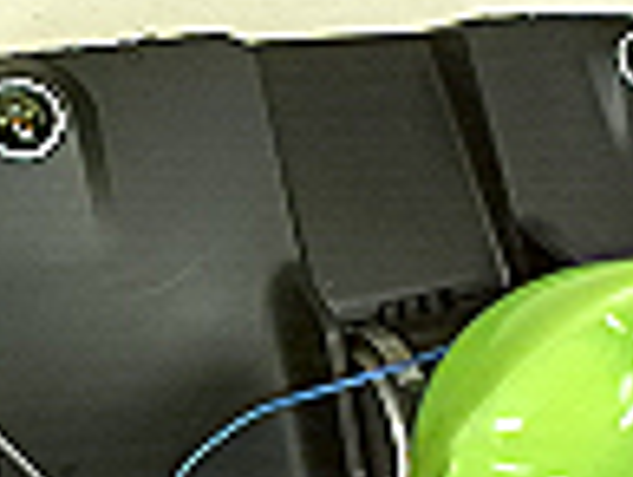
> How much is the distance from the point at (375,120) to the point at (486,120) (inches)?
3.7 inches
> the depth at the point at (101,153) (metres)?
0.414 metres
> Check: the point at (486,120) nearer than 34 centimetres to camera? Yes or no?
no
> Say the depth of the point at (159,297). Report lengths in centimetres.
40.4 centimetres
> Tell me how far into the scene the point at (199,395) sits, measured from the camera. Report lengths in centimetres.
39.2 centimetres
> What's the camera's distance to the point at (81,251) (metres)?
0.399 metres
